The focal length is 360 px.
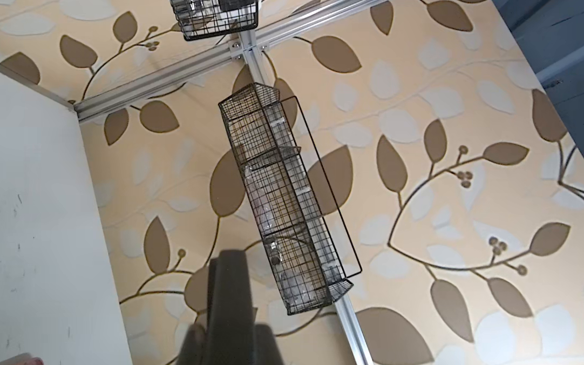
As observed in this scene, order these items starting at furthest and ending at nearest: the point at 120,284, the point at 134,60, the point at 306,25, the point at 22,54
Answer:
the point at 306,25
the point at 120,284
the point at 134,60
the point at 22,54

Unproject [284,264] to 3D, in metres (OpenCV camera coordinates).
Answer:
(-0.020, 0.127, 0.634)

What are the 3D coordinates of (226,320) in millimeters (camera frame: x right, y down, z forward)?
(-16, 30, 87)

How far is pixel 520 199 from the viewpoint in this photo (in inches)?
31.01

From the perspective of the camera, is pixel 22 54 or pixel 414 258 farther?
pixel 414 258

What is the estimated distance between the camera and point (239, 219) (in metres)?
0.77

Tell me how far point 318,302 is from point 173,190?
0.37m

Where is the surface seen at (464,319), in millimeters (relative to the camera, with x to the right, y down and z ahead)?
(306, 230, 762)

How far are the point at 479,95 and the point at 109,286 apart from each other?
2.691 feet

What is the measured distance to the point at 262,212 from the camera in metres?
0.65

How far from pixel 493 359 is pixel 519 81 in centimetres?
50.5

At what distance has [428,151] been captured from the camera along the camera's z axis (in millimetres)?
792

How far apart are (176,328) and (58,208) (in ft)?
1.10

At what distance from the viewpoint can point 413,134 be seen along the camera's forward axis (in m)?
0.79

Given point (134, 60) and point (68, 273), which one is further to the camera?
point (134, 60)

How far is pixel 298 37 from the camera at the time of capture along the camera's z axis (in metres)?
0.81

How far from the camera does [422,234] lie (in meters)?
0.77

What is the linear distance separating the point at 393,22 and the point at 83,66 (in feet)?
2.18

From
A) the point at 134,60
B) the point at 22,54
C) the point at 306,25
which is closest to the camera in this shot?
the point at 22,54

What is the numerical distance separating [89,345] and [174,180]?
33.8 centimetres

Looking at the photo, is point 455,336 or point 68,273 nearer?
point 68,273

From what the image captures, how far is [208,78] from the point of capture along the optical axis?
2.625ft

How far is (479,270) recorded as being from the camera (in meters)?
0.77
